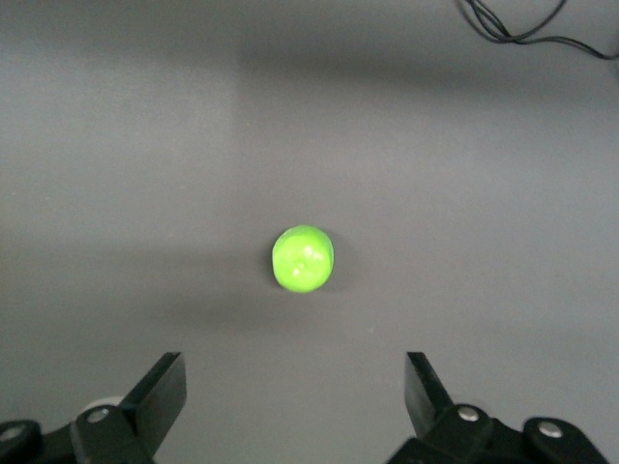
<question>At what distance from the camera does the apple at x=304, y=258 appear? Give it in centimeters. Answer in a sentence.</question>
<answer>The image puts the apple at x=304, y=258 at a depth of 41.7 cm.</answer>
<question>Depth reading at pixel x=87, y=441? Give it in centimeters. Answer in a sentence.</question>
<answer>The camera sees pixel x=87, y=441 at a depth of 9.4 cm.</answer>
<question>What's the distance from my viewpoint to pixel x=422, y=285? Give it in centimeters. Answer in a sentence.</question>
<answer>The estimated depth of pixel x=422, y=285 from the camera is 49.0 cm.</answer>
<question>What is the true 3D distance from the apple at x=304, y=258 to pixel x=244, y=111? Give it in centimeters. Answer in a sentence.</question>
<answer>The 3D distance between the apple at x=304, y=258 and pixel x=244, y=111 comes to 19.6 cm.</answer>
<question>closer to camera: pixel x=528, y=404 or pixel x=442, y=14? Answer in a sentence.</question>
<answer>When pixel x=528, y=404 and pixel x=442, y=14 are compared by distance to the camera, the closer is pixel x=442, y=14.</answer>
